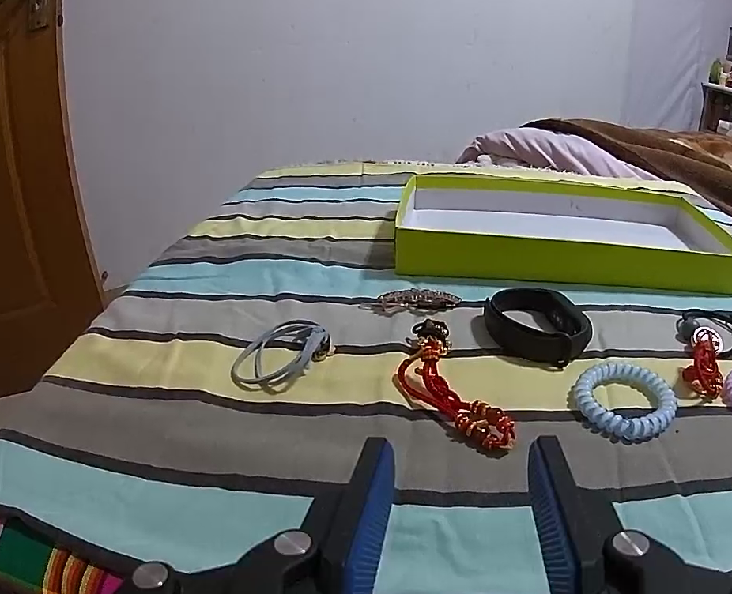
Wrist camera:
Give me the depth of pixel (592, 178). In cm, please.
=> 56.2 centimetres
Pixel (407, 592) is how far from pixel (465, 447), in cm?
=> 7.4 centimetres
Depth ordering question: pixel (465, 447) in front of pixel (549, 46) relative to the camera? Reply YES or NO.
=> YES
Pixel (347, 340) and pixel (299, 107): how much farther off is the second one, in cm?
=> 106.4 centimetres
